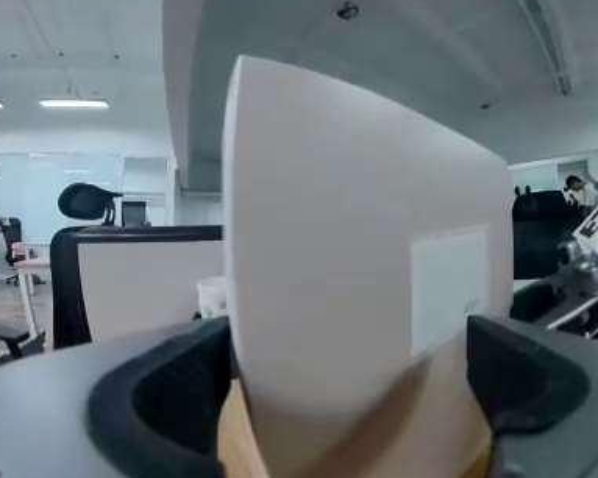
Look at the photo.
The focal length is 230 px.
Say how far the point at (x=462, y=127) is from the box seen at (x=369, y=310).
Around 5.37 meters, point to point.
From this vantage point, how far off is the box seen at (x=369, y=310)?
Estimated at 0.10 meters.
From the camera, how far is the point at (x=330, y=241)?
Its depth is about 0.10 meters.
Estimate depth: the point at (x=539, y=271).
Estimated at 0.91 meters.
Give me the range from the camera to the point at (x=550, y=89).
Around 2.12 meters.
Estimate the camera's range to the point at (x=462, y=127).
Estimated at 3.70 meters.
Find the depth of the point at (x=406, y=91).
Roughly 3.26 meters.
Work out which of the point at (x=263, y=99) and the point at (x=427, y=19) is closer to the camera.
The point at (x=263, y=99) is nearer the lens.
